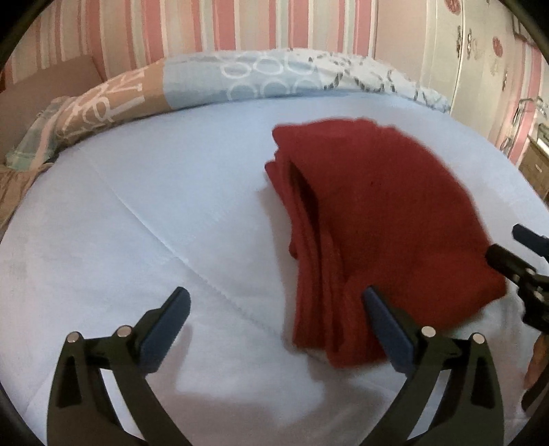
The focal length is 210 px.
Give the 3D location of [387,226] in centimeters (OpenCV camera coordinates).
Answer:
(8.0, 0.1, 13.6)

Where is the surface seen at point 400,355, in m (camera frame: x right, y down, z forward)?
(0.050, 0.051, 0.060)

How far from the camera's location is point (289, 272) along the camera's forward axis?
17.3 centimetres

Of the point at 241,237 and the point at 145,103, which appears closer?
the point at 241,237

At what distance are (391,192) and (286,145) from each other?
0.333 feet

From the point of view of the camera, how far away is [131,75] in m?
0.475

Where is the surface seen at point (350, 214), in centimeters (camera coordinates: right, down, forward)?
(5.3, -0.8, 14.1)

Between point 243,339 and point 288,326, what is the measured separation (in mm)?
34

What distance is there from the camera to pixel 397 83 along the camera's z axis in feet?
1.963

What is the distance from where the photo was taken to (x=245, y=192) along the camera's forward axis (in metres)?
0.247

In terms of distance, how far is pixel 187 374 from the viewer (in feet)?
0.369

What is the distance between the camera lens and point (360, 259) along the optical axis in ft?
0.433

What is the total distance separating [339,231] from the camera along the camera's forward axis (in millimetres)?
142

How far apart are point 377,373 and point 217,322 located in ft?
0.411

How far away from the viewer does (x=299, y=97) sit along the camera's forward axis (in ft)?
1.863

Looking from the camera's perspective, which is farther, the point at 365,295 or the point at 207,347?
the point at 207,347

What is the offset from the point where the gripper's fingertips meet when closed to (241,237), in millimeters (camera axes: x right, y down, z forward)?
(-31, -22, 70)

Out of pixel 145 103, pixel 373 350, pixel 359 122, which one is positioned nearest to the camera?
pixel 373 350

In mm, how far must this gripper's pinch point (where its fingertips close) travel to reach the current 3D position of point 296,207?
65

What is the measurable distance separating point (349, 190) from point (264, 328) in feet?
0.387

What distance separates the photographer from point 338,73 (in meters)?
0.547

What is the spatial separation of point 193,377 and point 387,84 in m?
0.936

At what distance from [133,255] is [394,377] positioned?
258mm

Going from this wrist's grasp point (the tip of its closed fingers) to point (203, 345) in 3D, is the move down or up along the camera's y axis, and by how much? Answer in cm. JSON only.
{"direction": "down", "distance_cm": 5.3}

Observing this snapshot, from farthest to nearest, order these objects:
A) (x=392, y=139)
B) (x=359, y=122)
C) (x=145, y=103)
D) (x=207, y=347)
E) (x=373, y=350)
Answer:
(x=145, y=103)
(x=359, y=122)
(x=392, y=139)
(x=207, y=347)
(x=373, y=350)

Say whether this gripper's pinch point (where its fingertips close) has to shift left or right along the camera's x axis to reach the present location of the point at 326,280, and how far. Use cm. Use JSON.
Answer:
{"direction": "right", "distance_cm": 3.3}
